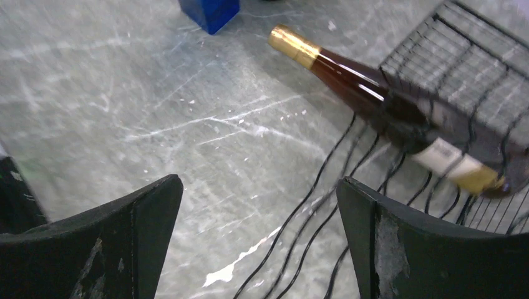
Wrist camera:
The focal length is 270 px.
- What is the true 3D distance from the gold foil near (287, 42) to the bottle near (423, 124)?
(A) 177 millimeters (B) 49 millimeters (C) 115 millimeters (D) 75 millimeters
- A
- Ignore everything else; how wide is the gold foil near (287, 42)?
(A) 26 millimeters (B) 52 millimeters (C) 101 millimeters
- A
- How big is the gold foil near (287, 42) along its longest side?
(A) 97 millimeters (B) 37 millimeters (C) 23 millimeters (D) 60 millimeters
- D
